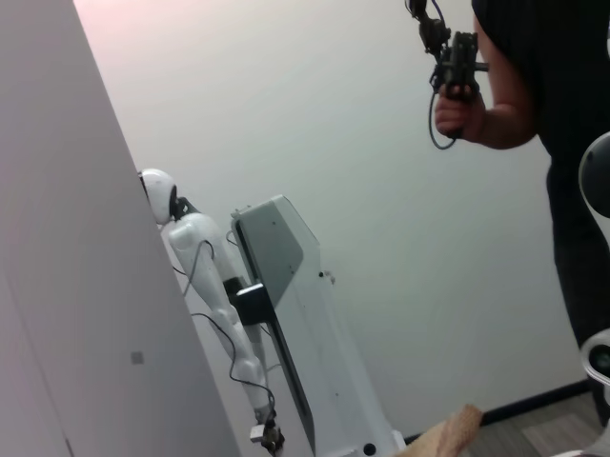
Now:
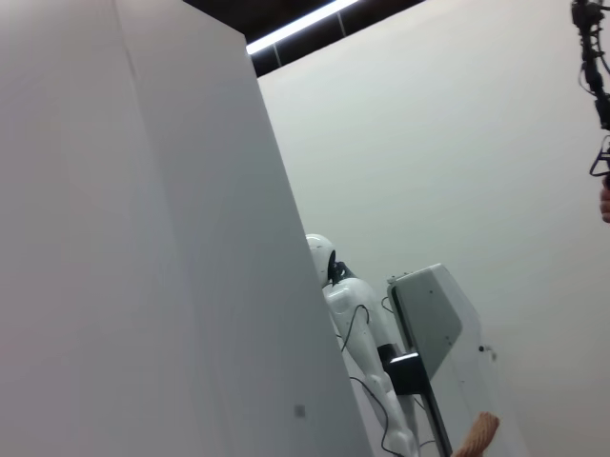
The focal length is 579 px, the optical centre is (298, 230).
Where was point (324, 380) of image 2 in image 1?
[163, 322]
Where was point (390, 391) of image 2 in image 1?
[237, 323]
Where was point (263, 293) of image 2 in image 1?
[88, 237]
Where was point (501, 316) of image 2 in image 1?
[339, 242]
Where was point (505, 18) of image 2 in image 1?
out of view
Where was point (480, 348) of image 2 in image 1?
[320, 274]
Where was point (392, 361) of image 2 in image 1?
[238, 293]
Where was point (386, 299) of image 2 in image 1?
[230, 233]
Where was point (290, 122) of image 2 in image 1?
[118, 45]
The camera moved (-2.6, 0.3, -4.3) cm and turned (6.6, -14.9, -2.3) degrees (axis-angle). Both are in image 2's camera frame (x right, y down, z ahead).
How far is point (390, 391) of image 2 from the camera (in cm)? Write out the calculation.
Same point in image 1: (237, 323)
Lens distortion: small
With the camera's turn undone = (237, 323) rotated by (-6.6, 14.9, 2.3) degrees = (384, 395)
Disparity in x = 384 - 390 = -6 px, too small to triangulate
Depth ~ 208.0 cm
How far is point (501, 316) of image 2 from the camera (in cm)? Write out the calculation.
Same point in image 1: (339, 242)
Lens distortion: small
With the camera's turn undone = (339, 242) rotated by (-6.6, 14.9, 2.3) degrees = (496, 317)
Disparity in x = 496 - 501 = -5 px, too small to triangulate
Depth ~ 257.8 cm
